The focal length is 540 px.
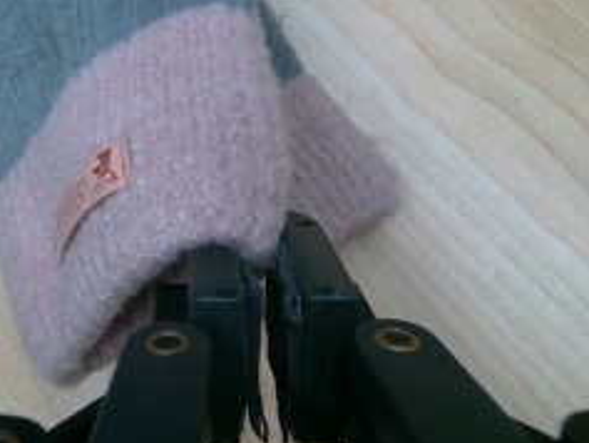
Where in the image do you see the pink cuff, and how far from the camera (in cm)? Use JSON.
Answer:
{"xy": [165, 167], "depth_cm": 10.3}

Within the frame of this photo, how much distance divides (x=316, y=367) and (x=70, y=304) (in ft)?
0.211

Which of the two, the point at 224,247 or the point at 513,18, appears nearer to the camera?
the point at 224,247

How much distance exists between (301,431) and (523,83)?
149 mm

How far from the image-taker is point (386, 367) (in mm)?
67

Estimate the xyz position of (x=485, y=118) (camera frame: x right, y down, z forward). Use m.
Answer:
(0.060, -0.033, 0.184)

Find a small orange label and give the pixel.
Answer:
(95, 185)

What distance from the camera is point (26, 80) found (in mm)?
157

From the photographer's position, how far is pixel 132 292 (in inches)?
4.16

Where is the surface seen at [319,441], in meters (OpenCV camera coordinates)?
(0.003, 0.032, 0.080)

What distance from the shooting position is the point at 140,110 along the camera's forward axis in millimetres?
115

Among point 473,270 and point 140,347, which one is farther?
point 473,270

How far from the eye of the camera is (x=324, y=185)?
0.553 feet

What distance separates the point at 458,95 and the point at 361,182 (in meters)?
0.045

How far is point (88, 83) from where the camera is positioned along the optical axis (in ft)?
0.458

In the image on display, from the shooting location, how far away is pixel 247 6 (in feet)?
0.410

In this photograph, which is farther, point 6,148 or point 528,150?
point 528,150

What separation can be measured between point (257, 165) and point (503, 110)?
0.369ft

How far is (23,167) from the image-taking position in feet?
0.503
